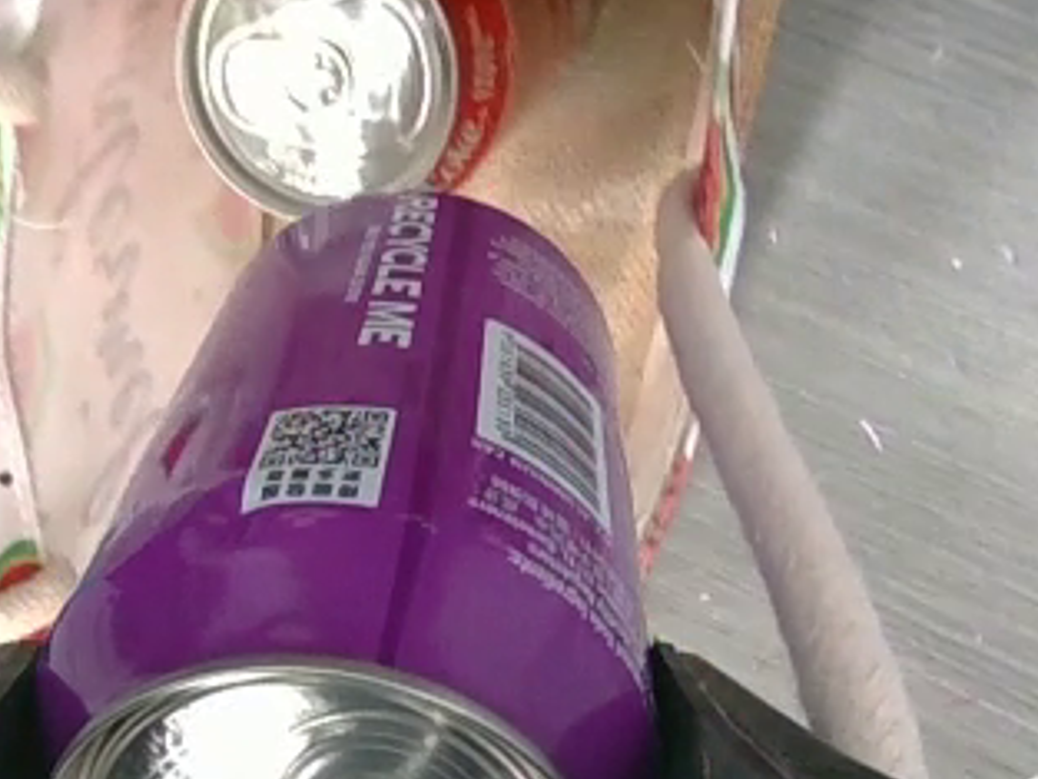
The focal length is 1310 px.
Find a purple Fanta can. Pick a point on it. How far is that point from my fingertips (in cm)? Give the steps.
Where the fingertips would meet: at (344, 672), depth: about 14.9 cm
Purple Fanta can: at (383, 538), depth: about 11.6 cm
Forward = object depth - fingertip depth = 11.6 - 14.9 = -3.3 cm
Right of the fingertips: about 0.4 cm
Down from the fingertips: about -1.6 cm
Straight-line distance = sqrt(forward^2 + right^2 + down^2) = sqrt((-3.3)^2 + 0.4^2 + (-1.6)^2) = 3.7 cm
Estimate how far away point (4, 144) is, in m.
0.241
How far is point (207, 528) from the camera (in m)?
0.120
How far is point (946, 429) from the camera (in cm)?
34.3
